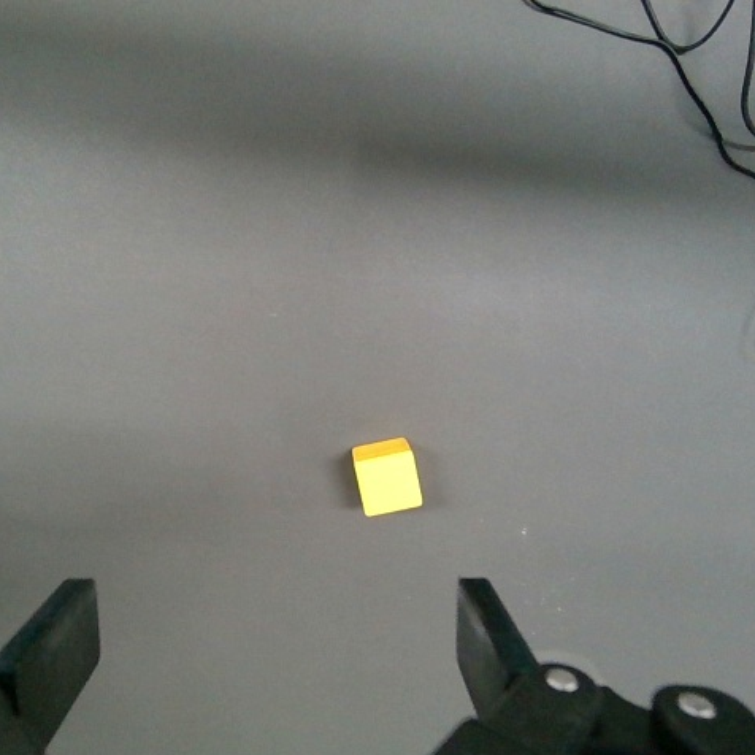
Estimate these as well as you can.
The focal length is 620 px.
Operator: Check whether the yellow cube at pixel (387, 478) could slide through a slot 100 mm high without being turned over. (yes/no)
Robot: yes
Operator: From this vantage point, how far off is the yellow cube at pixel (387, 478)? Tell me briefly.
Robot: 517 mm, roughly.
